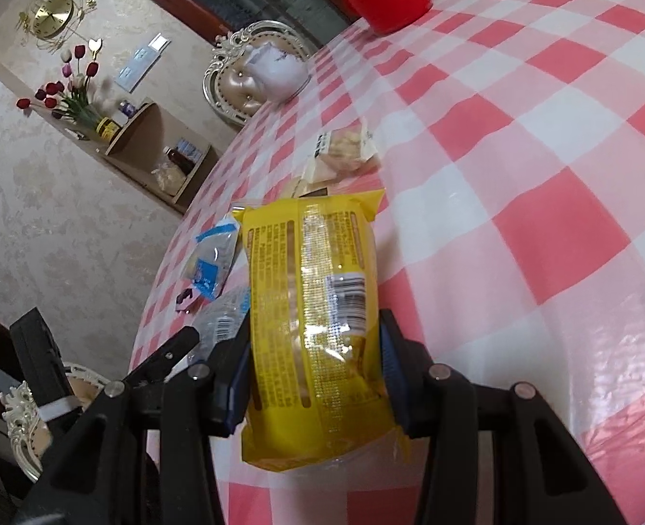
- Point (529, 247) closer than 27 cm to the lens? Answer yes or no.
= Yes
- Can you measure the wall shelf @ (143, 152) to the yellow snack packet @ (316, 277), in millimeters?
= 1391
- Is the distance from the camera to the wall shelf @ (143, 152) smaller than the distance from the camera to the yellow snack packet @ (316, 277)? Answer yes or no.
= No
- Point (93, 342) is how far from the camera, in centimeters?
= 104.8
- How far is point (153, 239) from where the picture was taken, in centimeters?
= 105.7
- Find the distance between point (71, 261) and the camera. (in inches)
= 35.7
